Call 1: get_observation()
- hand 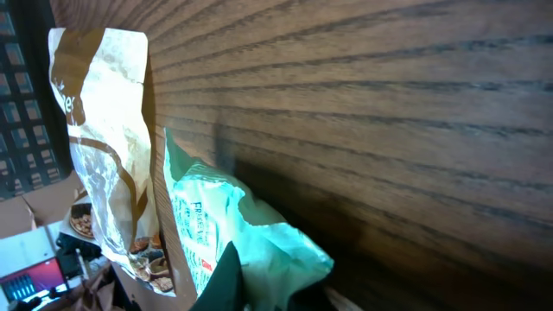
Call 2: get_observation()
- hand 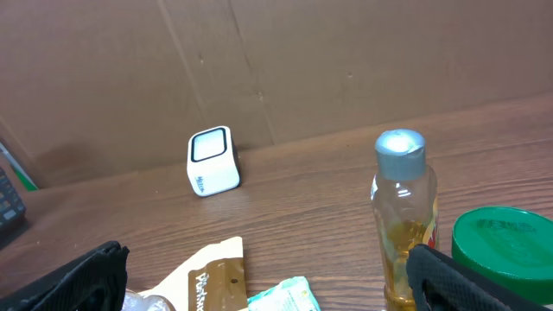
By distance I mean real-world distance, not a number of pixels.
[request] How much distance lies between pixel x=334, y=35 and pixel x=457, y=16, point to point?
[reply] Approximately 8.1 inches.
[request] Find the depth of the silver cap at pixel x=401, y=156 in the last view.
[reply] Estimated at 6.9 inches.
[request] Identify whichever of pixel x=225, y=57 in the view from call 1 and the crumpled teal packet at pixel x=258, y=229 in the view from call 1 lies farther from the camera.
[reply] It would be pixel x=225, y=57 in the view from call 1.
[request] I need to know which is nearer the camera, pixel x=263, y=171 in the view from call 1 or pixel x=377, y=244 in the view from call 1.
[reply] Closer: pixel x=377, y=244 in the view from call 1
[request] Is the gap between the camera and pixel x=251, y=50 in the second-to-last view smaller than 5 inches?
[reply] yes
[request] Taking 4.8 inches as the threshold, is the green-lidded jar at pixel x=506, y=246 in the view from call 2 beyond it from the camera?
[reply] yes
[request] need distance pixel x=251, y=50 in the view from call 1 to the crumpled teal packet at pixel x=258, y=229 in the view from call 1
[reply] About 2.2 inches apart.
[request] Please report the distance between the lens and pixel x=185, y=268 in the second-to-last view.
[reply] Maybe 8.1 inches.
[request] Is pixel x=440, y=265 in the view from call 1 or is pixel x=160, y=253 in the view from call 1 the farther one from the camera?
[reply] Pixel x=160, y=253 in the view from call 1 is the more distant one.
